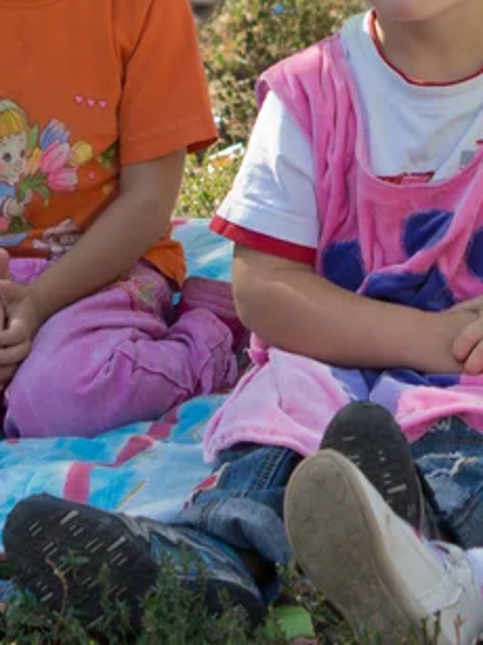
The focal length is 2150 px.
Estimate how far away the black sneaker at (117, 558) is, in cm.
251.4
